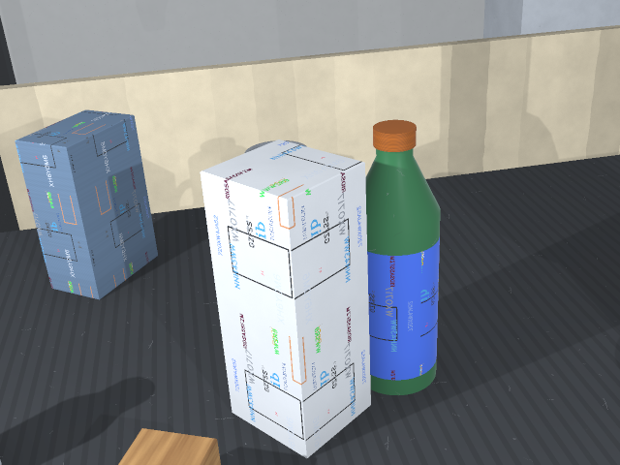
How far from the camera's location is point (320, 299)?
478mm

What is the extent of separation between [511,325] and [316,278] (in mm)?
255

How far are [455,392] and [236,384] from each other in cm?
17.0

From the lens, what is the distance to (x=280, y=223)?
0.440 m

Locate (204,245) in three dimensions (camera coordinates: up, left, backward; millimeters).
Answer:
(-15, 117, -819)

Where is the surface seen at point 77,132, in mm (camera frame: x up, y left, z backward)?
(94, 217, -691)

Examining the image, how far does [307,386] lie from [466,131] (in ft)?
2.319

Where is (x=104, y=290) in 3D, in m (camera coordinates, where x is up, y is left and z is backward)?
(-0.057, 0.204, -0.730)

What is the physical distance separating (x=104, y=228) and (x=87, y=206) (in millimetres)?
33

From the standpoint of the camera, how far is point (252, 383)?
1.737 ft

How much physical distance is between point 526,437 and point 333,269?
7.49 inches

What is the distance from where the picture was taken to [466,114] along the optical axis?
1097mm

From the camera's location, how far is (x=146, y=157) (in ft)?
3.400

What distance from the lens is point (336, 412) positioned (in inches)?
20.87

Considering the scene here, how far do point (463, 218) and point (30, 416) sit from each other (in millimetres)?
501

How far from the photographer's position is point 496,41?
1055mm

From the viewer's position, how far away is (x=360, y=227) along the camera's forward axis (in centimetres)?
49.0

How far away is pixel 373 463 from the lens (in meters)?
0.511
